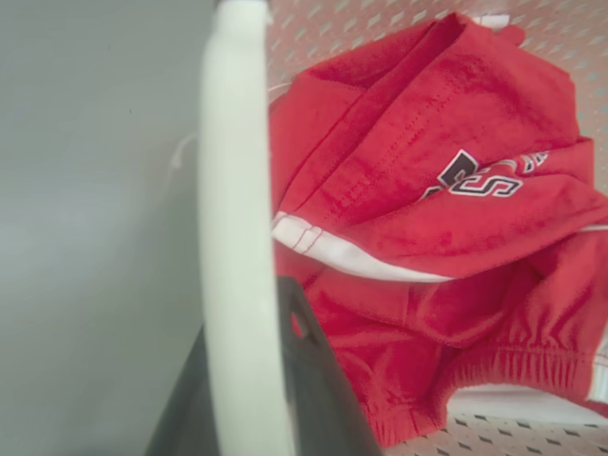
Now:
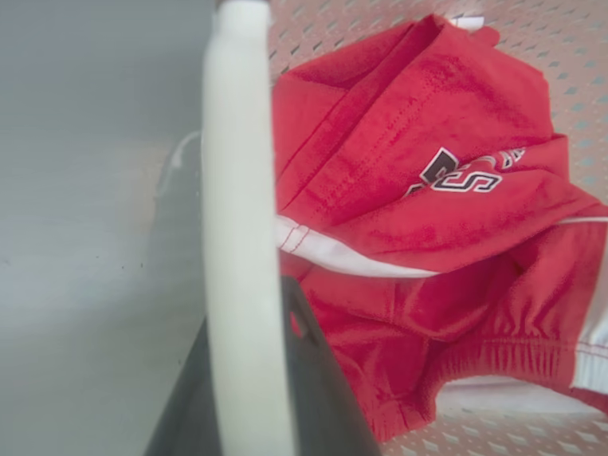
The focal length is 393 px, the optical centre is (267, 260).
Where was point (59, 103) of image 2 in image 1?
out of view
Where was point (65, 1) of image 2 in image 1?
out of view
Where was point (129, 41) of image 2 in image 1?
out of view
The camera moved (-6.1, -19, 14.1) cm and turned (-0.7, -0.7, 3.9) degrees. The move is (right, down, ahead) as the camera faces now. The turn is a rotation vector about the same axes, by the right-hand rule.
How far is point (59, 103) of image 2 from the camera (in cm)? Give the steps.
Match in image 1: out of view, so can't triangulate
Depth ~ 19.8 cm
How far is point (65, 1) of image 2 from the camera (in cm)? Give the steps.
Match in image 1: out of view, so can't triangulate
Depth ~ 19.6 cm
